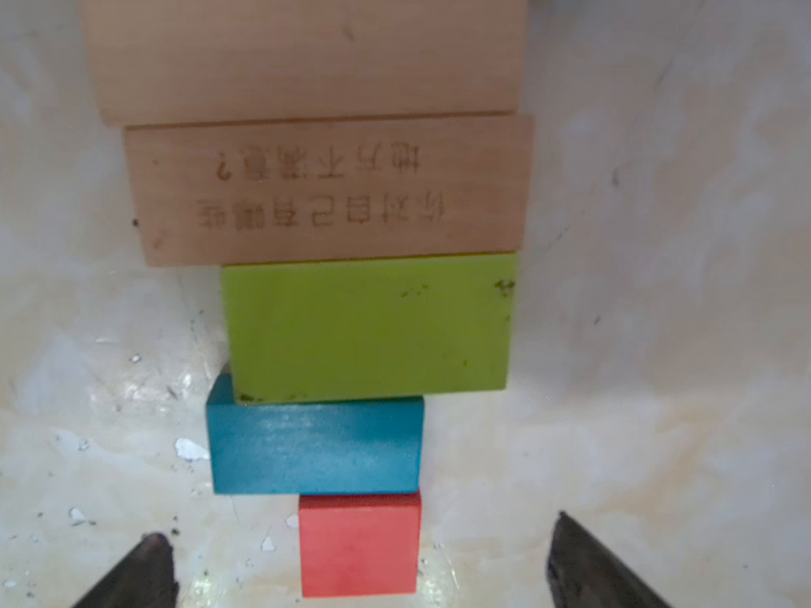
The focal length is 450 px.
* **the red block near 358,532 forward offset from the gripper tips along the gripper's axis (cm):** 1.3
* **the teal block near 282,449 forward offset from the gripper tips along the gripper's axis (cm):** 1.7
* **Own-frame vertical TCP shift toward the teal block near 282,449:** up
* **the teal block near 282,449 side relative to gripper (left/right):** left
